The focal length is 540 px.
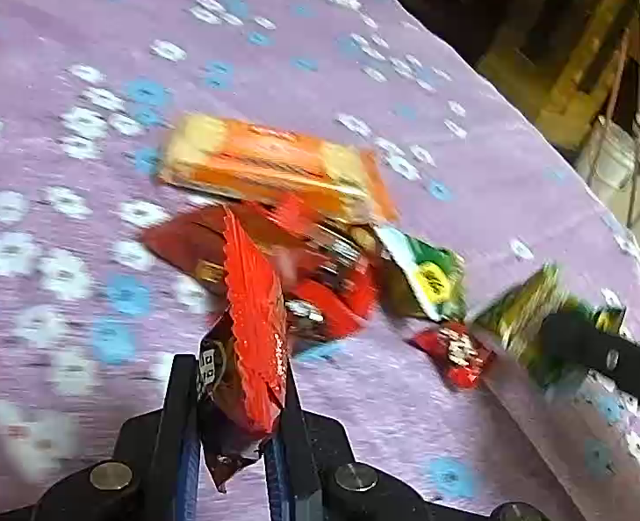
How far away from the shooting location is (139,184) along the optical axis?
0.864ft

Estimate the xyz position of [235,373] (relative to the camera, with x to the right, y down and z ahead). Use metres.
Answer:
(-0.014, 0.019, 0.088)

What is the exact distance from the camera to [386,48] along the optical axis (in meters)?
0.552

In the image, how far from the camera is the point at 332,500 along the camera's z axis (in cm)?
7.8

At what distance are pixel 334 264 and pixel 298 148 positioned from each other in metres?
0.080

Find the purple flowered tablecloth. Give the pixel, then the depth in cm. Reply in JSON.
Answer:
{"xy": [233, 46], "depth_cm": 42.6}

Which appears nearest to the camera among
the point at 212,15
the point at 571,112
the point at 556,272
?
the point at 556,272

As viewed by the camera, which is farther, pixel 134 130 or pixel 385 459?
pixel 134 130

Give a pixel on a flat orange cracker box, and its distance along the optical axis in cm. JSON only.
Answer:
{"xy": [269, 165], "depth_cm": 27.6}

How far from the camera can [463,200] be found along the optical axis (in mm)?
383

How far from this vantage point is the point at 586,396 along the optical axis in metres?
0.283

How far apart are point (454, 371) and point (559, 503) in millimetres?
87

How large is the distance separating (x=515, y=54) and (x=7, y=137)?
2.337 metres

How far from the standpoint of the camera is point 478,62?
243.8 cm

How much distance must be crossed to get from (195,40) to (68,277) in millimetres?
277

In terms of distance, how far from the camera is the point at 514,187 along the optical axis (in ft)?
1.409

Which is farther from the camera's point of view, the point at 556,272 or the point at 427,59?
the point at 427,59

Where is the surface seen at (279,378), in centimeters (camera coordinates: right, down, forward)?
(-0.7, 2.1, 9.3)

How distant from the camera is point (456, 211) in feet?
1.213
